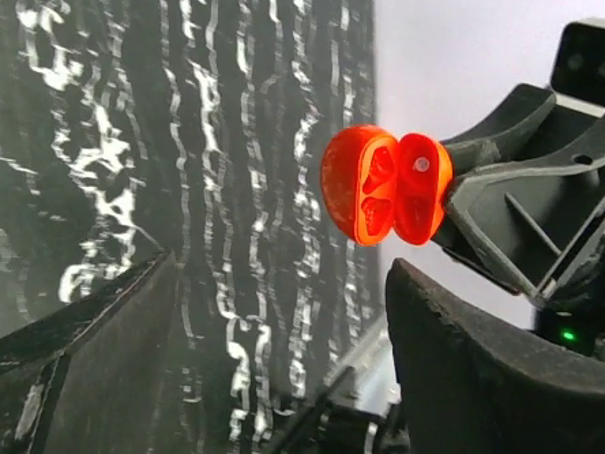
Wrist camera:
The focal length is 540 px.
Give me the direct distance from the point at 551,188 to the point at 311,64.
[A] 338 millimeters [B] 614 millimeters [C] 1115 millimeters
A
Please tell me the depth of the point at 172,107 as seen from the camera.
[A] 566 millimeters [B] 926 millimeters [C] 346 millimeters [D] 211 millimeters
C
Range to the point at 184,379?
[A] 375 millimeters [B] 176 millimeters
A
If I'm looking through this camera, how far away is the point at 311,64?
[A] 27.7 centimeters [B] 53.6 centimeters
B
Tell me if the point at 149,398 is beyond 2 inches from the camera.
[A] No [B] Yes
B
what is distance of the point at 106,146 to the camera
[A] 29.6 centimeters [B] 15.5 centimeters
A
